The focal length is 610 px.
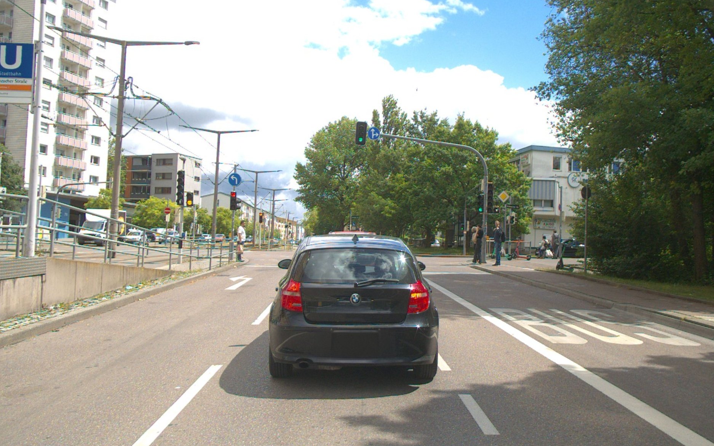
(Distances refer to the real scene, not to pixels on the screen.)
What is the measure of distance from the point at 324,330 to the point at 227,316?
18.2 feet

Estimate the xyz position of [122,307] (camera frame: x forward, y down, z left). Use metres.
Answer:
(11.48, 1.50, 4.36)

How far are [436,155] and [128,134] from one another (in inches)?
1331

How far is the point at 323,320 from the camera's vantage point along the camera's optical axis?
556 centimetres

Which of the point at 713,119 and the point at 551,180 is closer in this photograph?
the point at 713,119

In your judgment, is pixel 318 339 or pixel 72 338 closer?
pixel 318 339

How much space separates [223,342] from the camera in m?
8.16

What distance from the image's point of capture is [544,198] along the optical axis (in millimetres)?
61694

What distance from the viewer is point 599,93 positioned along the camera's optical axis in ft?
52.4

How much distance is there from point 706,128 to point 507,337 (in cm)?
791

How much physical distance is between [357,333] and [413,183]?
195 feet

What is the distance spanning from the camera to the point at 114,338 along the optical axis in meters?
8.36

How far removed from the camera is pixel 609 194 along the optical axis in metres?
20.8

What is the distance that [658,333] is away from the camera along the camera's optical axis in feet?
30.8

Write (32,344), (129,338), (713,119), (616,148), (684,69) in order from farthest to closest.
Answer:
(616,148)
(684,69)
(713,119)
(129,338)
(32,344)

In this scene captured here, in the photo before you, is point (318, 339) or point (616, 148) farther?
point (616, 148)

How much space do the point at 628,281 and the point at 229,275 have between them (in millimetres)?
12189

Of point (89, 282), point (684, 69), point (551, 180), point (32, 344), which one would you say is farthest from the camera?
point (551, 180)

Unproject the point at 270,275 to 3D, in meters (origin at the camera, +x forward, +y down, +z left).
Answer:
(20.27, 1.66, 2.83)

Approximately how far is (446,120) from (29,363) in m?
69.2

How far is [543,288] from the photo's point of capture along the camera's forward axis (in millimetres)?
16956

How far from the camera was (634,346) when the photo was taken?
8.21 metres

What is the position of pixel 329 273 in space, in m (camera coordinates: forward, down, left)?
(6.19, 0.48, 0.28)
